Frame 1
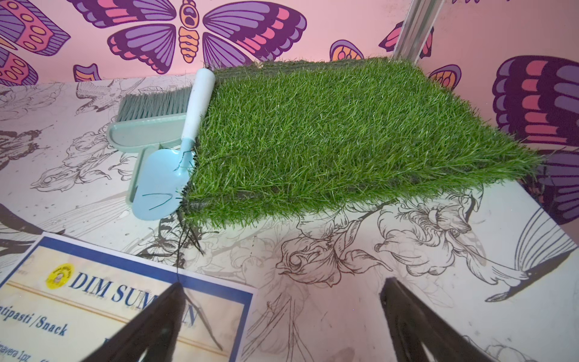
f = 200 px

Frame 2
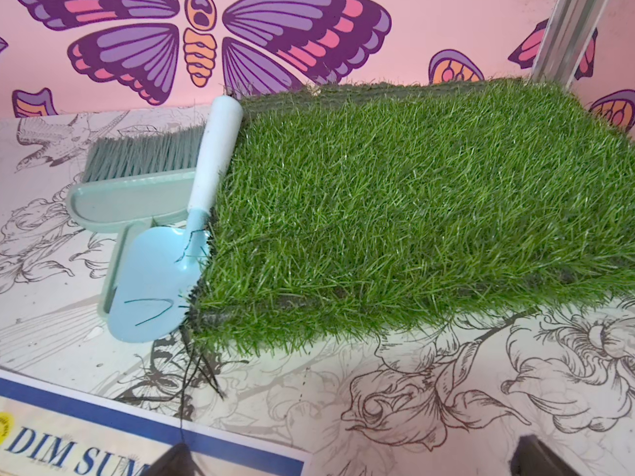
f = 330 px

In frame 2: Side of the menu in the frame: left.
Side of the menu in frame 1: left.
